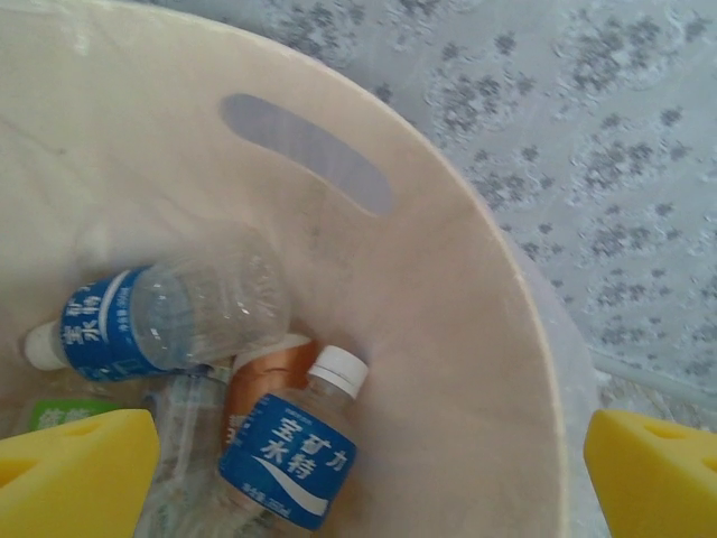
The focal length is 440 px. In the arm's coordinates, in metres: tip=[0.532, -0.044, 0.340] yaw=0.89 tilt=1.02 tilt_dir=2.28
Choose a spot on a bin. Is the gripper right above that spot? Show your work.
Bin: at (471, 336)
Going straight down, the gripper lands at: (285, 492)
Error right in the image: about 0.053 m
Error up in the image: about 0.046 m
Image right, in the arm's axes = (cos(yaw), sin(yaw)) = (cos(0.89), sin(0.89)) = (0.629, 0.777)
Image up, in the arm's axes = (-sin(yaw), cos(yaw)) = (-0.777, 0.629)
Move = error right * image right + error up * image up = 0.053 * (0.629, 0.777) + 0.046 * (-0.777, 0.629) = (-0.002, 0.070) m
New position = tip + move = (0.532, -0.044) + (-0.002, 0.070) = (0.530, 0.026) m
Distance to move = sqrt((-0.002)^2 + 0.070^2) = 0.070 m
Lined up (within 0.02 m)? 0.070 >= 0.02, so no
